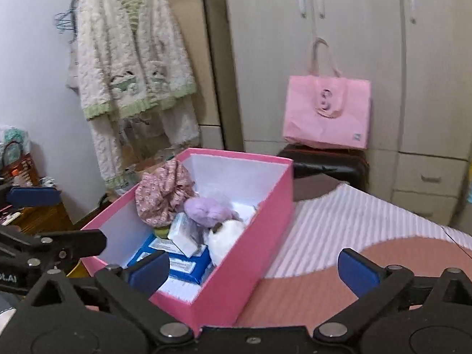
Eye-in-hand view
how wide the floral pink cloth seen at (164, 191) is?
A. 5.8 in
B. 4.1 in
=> B
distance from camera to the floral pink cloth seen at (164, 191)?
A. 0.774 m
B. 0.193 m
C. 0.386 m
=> C
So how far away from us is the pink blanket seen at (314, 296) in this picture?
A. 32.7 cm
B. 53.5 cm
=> A
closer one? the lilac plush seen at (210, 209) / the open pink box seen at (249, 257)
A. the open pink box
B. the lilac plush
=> A
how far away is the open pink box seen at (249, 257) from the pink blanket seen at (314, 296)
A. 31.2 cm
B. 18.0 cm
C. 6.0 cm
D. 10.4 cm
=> D
